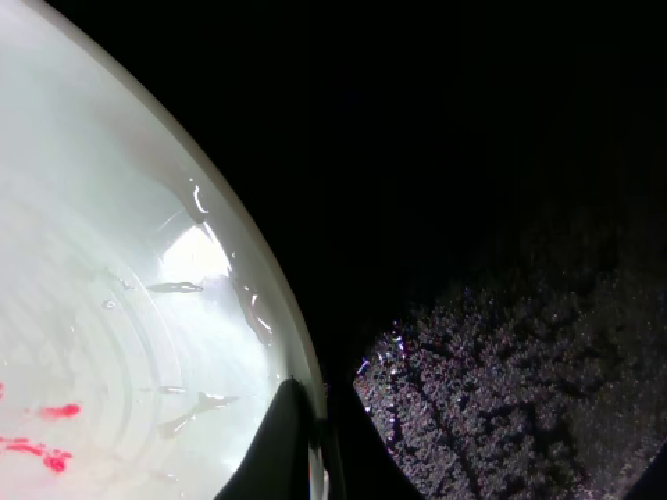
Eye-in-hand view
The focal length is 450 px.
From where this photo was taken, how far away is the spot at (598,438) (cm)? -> 11.1 cm.
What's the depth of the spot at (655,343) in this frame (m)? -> The camera is 0.098 m from the spot at (655,343).
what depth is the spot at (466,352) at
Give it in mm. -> The camera is 101 mm from the spot at (466,352).
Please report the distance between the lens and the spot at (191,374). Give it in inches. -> Estimated at 4.3 in.
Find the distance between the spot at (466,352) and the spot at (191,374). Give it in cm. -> It's about 6.5 cm.
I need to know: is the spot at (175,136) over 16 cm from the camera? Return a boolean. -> False
